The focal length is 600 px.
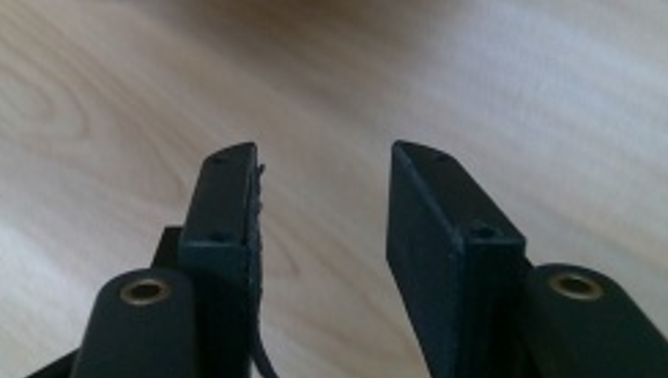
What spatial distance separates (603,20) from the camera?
184 mm

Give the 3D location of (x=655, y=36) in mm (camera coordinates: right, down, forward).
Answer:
(95, -46, 184)

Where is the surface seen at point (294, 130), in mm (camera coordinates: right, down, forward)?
(-12, -18, 178)

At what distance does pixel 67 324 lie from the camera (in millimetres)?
168

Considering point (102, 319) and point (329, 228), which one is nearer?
point (102, 319)

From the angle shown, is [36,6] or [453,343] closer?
[453,343]

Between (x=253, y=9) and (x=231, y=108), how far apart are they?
0.033m

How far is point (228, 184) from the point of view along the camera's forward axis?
0.290 ft

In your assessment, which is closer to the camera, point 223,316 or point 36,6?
point 223,316

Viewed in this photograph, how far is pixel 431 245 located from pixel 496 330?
0.044ft

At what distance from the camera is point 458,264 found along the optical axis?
0.075 meters

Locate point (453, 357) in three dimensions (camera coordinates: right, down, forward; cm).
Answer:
(1.5, 2.1, 7.9)

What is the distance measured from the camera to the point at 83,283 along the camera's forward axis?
0.169m

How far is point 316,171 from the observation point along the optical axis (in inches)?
6.92

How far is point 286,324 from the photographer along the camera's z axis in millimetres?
169

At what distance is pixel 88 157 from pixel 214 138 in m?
0.039

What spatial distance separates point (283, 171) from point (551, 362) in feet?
0.391

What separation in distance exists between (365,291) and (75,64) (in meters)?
0.113

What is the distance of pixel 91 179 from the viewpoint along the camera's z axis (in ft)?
0.570

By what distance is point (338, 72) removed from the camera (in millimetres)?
180
